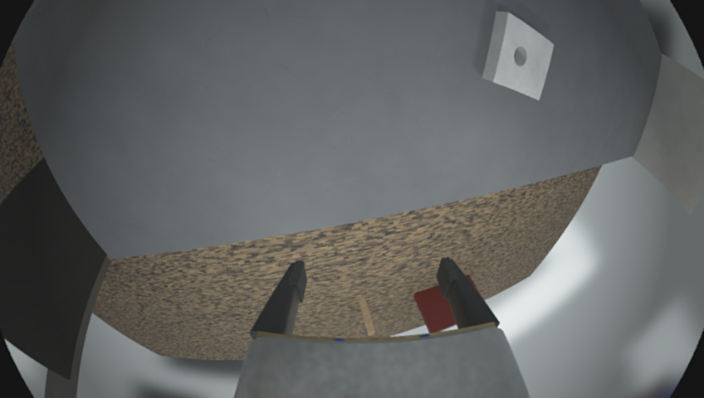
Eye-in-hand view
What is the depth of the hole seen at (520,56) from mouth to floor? about 0.017 meters
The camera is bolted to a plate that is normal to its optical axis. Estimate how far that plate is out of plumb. about 49 degrees
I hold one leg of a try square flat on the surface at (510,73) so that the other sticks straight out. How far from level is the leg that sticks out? about 90 degrees
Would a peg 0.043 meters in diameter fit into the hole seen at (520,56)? no
